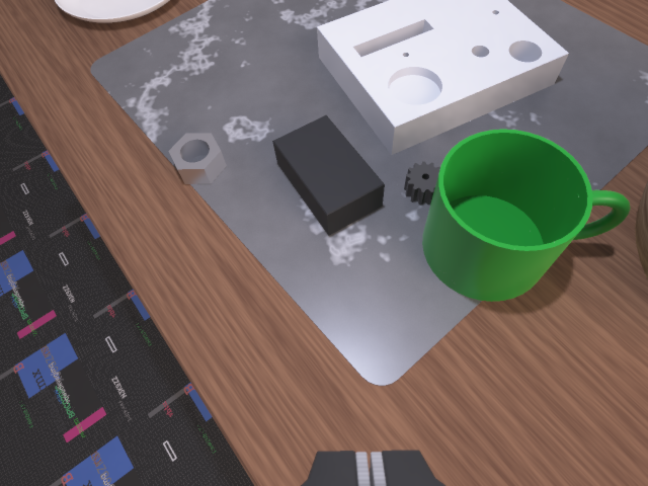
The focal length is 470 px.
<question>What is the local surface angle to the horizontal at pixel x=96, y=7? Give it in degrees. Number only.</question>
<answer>0</answer>
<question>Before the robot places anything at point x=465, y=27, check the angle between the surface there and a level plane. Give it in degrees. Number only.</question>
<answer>0</answer>
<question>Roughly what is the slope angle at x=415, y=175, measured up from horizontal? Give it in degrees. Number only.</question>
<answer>2</answer>
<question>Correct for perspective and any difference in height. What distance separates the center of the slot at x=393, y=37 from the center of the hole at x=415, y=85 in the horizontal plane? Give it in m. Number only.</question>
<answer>0.063</answer>
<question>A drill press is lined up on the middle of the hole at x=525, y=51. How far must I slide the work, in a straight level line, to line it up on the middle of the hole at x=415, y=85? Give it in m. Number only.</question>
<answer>0.105</answer>
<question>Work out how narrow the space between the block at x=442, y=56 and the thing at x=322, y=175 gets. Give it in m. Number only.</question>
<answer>0.037</answer>
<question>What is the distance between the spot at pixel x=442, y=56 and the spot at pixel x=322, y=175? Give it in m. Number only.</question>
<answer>0.162</answer>
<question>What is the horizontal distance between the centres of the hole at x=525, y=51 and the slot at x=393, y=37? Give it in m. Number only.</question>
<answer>0.114</answer>
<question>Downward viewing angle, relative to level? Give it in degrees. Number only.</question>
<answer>61</answer>
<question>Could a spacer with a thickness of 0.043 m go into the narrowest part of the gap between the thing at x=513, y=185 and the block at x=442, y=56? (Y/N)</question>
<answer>Y.</answer>
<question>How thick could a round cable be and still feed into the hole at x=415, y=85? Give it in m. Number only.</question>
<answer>0.045</answer>
